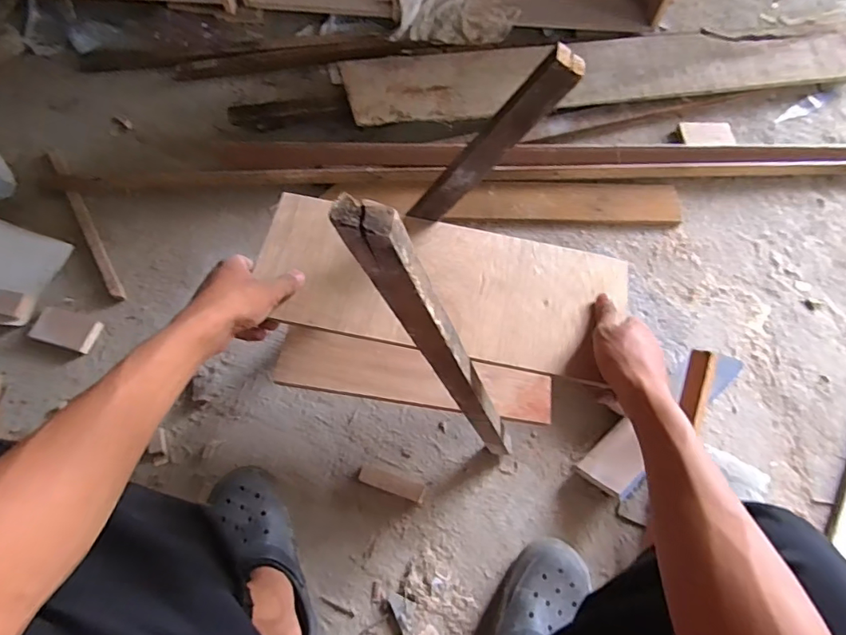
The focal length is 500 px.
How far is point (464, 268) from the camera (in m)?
0.52
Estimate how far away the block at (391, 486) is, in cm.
75.5
